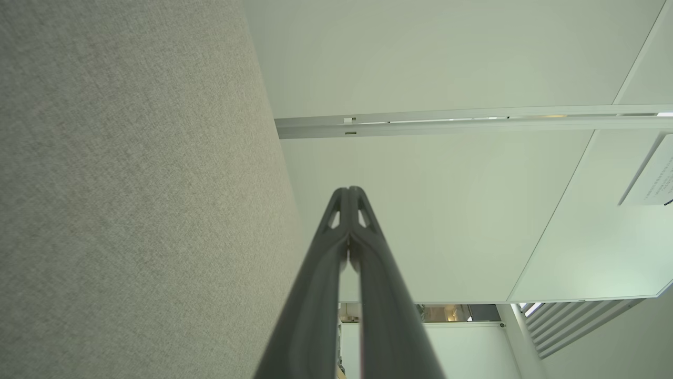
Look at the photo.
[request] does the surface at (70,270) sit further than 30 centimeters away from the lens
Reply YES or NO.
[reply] NO
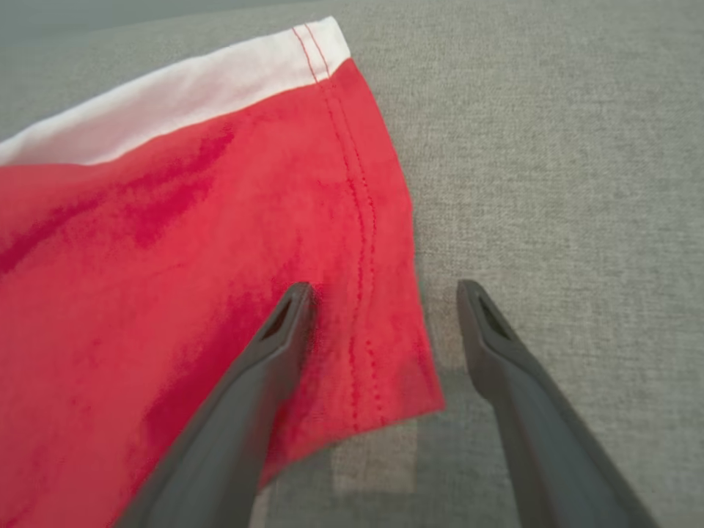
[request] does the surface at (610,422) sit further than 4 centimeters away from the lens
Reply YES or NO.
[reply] YES
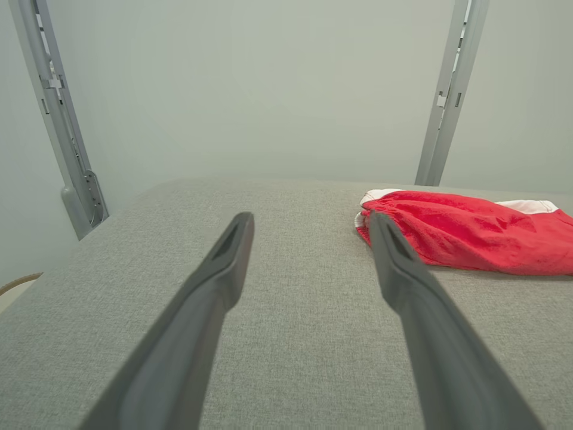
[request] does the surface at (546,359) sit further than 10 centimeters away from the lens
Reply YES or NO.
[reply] YES
